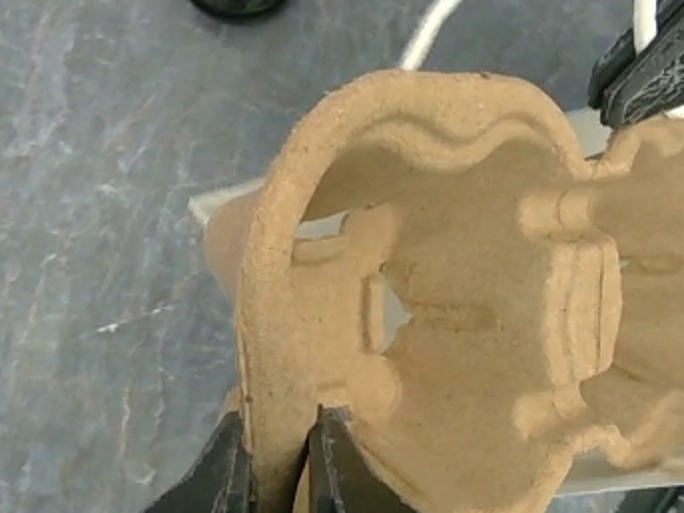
Q: Between the spot at x=397, y=38 and the spot at x=381, y=502, how far is it?
a) 31.9 inches
b) 17.6 inches
A: b) 17.6 inches
Q: Now find how far the spot at x=88, y=38 is from the spot at x=519, y=160.
a) 8.3 inches
b) 16.9 inches
A: b) 16.9 inches
Q: So how far is the spot at x=543, y=170 from the spot at x=681, y=46?
a) 5.3 inches
b) 3.5 inches
c) 1.6 inches
d) 2.4 inches
A: c) 1.6 inches
Q: Compared with the spot at x=158, y=288, is the spot at x=381, y=502 closer to the camera?
a) No
b) Yes
A: b) Yes
Q: Is the spot at x=88, y=38 farther from the camera than the spot at x=543, y=170?
a) No
b) Yes
A: b) Yes
Q: For this image, determine the depth of the spot at x=681, y=46.
a) 11.2 inches
b) 7.1 inches
A: b) 7.1 inches
Q: What depth would a depth sensor at the camera report for the spot at x=519, y=160?
a) 14.1 inches
b) 3.3 inches
c) 6.9 inches
A: c) 6.9 inches
